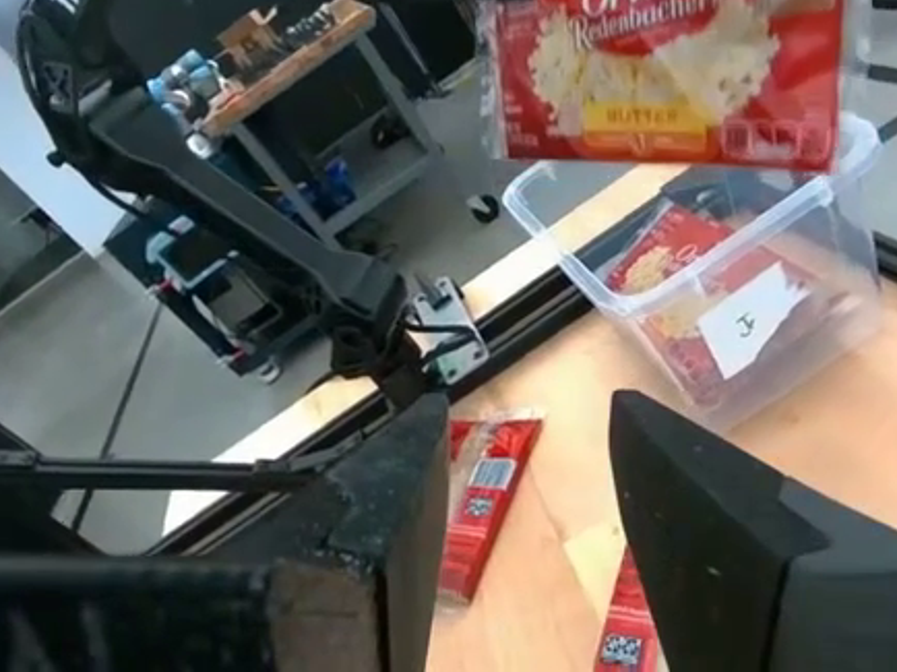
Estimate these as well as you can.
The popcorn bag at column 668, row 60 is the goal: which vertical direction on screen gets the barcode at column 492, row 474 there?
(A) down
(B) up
(B)
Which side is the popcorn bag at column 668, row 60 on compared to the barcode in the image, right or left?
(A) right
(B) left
(A)
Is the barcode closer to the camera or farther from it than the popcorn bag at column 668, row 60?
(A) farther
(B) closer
(A)
